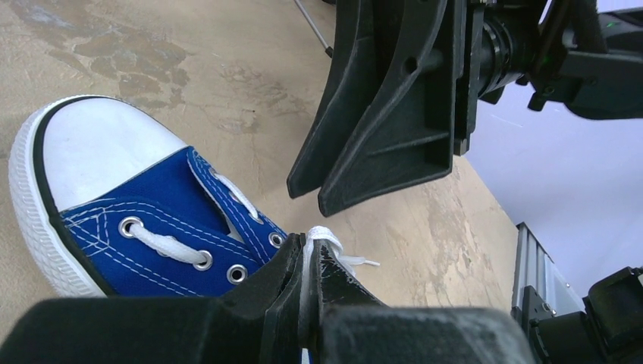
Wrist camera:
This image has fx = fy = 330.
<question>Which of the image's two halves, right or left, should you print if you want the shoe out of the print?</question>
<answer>right</answer>
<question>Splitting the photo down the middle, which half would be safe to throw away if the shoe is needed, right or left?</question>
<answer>right</answer>
